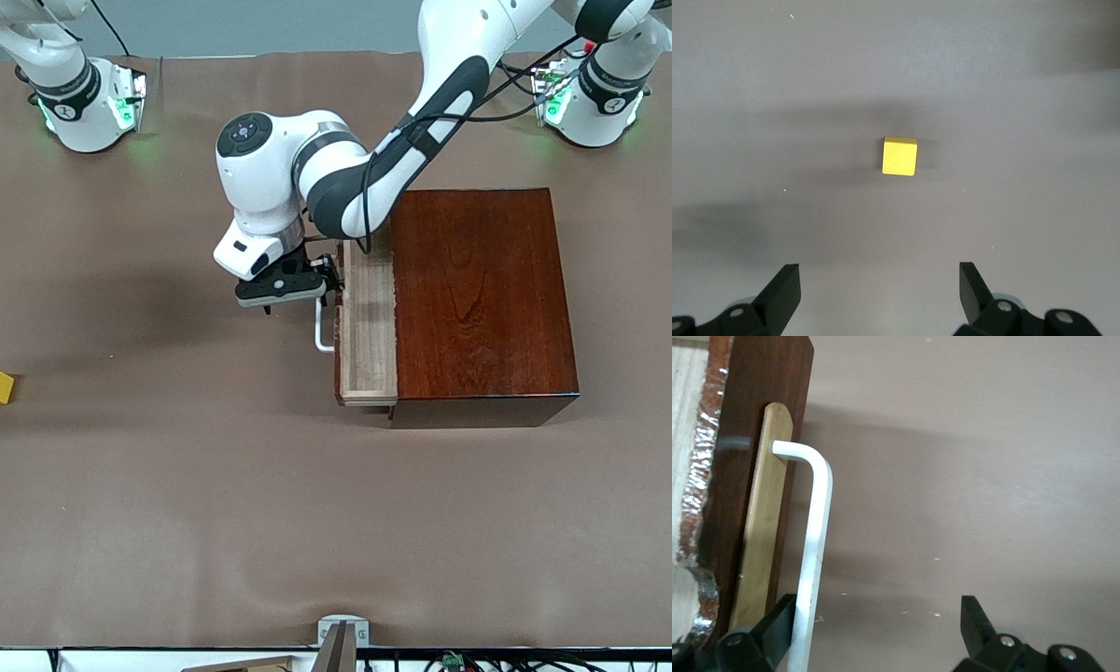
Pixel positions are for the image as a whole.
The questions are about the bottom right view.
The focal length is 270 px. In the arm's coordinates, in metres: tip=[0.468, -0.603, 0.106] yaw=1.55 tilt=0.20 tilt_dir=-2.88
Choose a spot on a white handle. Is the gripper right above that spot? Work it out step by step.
White handle: pixel (812, 546)
Going straight down, the gripper lands at: (895, 578)
Error right in the picture ≈ -0.029 m
Error up in the picture ≈ 0.039 m
Picture right, in the arm's axes = (cos(yaw), sin(yaw)) = (cos(1.55), sin(1.55)) = (0.021, 1.000)
Picture up, in the arm's axes = (-sin(yaw), cos(yaw)) = (-1.000, 0.021)
Move = error right · picture right + error up · picture up = -0.029 · (0.021, 1.000) + 0.039 · (-1.000, 0.021) = (-0.040, -0.028) m
New position = tip + move = (0.468, -0.603) + (-0.040, -0.028) = (0.428, -0.631) m
Length of the move = √((-0.040)² + (-0.028)²) = 0.049 m
Lined up (within 0.02 m)? 0.049 ≥ 0.02, so no
